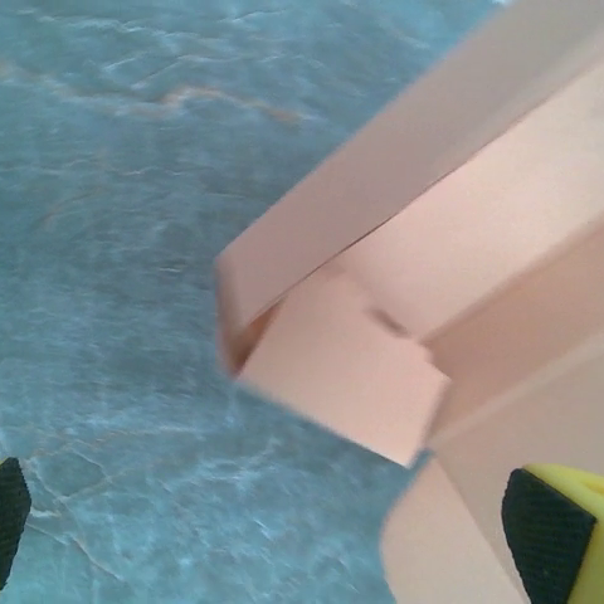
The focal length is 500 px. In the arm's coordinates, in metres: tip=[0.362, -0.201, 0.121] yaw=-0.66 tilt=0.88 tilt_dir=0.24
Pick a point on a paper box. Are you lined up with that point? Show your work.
Paper box: pixel (451, 295)
Going straight down, the gripper lands at: (86, 447)
Gap right in the picture ≈ 0.112 m
Gap up in the picture ≈ 0.056 m
Picture right, in the arm's axes = (cos(yaw), sin(yaw)) = (cos(-0.66), sin(-0.66)) = (0.790, -0.613)
Picture up, in the arm's axes = (-sin(yaw), cos(yaw)) = (0.613, 0.790)
Move = gap right × picture right + gap up × picture up = 0.112 × (0.790, -0.613) + 0.056 × (0.613, 0.790) = (0.123, -0.024) m
Goal = tip + move = (0.362, -0.201) + (0.123, -0.024) = (0.485, -0.225) m
Distance to move = √(0.123² + (-0.024)²) = 0.125 m
Lined up (within 0.02 m)? 0.125 ≥ 0.02, so no
